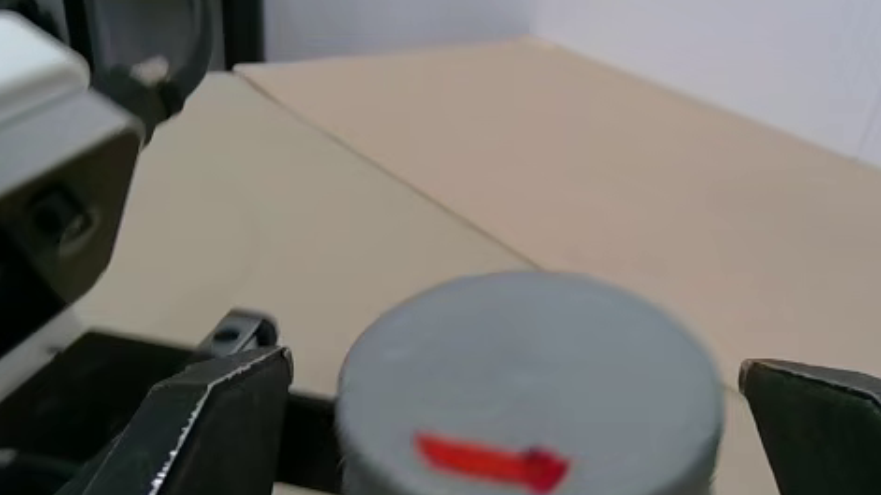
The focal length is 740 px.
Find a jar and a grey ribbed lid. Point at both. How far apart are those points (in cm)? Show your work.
Jar: pixel (530, 415), depth ≈ 8.6 cm
Grey ribbed lid: pixel (520, 359), depth ≈ 9.3 cm
Offset in the image plane ≈ 0.6 cm
Depth offset = 9.3 − 8.6 = 0.7 cm
Straight-line distance = √(offset in the image plane² + depth offset²) = √(0.6² + 0.7²) = 0.9 cm
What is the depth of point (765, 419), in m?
0.10
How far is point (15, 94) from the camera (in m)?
0.10
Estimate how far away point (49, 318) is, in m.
0.12
